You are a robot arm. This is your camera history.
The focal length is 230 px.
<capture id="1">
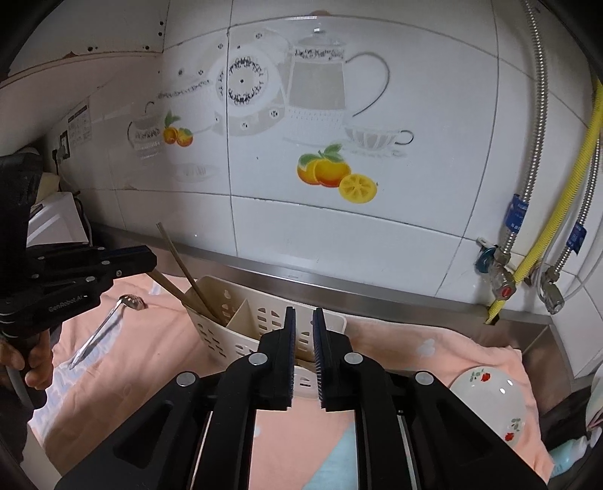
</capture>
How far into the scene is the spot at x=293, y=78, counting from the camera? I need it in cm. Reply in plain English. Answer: From where the picture was taken, the spot at x=293, y=78 is about 20.7 cm away.
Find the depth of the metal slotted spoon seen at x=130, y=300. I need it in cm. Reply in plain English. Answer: The depth of the metal slotted spoon seen at x=130, y=300 is 37.6 cm.
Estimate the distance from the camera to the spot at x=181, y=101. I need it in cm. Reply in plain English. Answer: Measured from the camera, the spot at x=181, y=101 is 24.8 cm away.
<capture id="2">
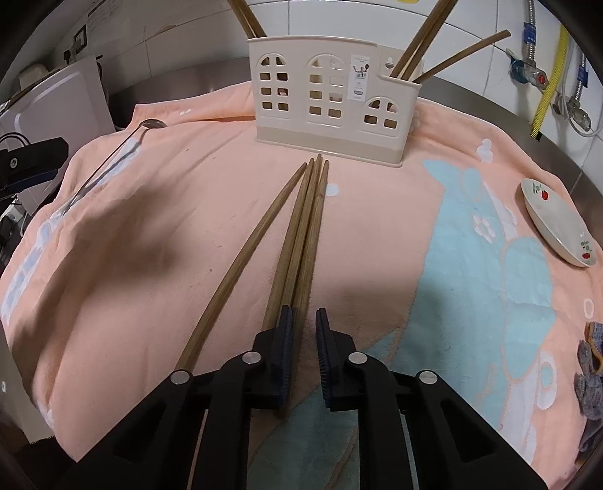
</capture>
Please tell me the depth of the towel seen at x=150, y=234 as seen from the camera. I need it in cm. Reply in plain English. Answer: From where the picture was taken, the towel seen at x=150, y=234 is about 17.6 cm away.
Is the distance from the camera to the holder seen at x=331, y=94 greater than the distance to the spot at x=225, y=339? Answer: Yes.
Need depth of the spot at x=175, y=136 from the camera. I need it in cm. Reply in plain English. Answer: The z-distance from the camera to the spot at x=175, y=136 is 30.4 cm.
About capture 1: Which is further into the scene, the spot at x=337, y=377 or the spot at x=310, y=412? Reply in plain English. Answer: Of the pair the spot at x=337, y=377 and the spot at x=310, y=412, the one farther out is the spot at x=310, y=412.
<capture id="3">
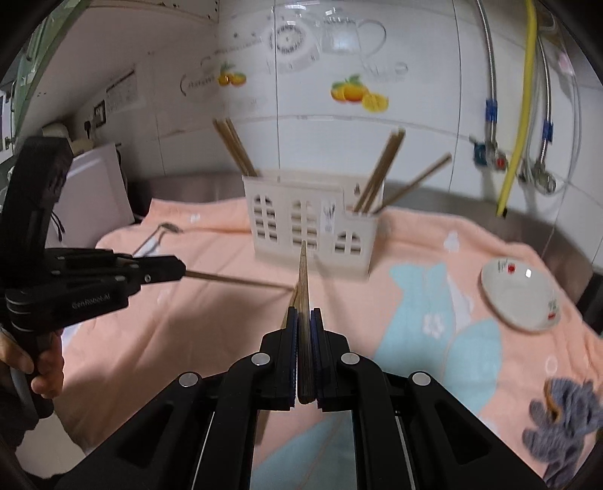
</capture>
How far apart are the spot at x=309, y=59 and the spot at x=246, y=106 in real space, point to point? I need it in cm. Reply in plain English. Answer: The Euclidean distance from the spot at x=309, y=59 to the spot at x=246, y=106 measures 15.1 cm.
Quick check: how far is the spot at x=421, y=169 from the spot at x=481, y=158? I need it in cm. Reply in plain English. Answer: The estimated distance from the spot at x=481, y=158 to the spot at x=421, y=169 is 12.4 cm.
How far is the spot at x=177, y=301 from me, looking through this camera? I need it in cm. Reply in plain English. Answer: From where the picture was taken, the spot at x=177, y=301 is about 30.5 cm away.
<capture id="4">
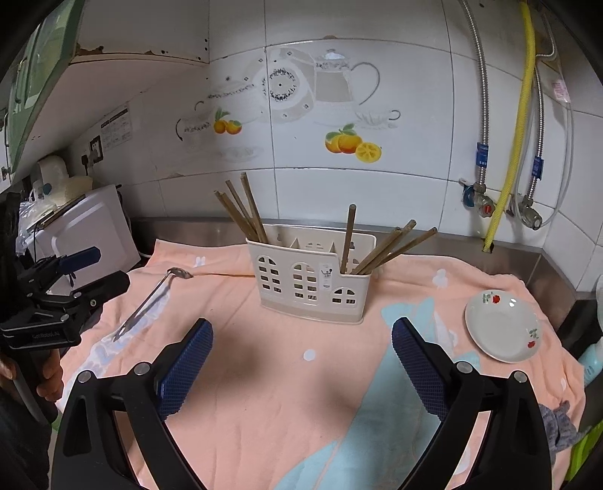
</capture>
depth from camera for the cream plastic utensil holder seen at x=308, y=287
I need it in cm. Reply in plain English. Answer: The cream plastic utensil holder seen at x=308, y=287 lies at roughly 35.9 cm from the camera.
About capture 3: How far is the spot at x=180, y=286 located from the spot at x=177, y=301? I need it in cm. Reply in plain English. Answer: A straight line from the spot at x=180, y=286 to the spot at x=177, y=301 would be 3.4 cm long.
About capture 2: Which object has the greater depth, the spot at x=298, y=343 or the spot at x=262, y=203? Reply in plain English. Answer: Of the spot at x=298, y=343 and the spot at x=262, y=203, the camera is farther from the spot at x=262, y=203.
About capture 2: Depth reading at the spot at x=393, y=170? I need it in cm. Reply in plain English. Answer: The picture puts the spot at x=393, y=170 at a depth of 24.1 cm.
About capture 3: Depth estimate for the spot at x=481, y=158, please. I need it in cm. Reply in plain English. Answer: The spot at x=481, y=158 sits 29.2 cm from the camera.
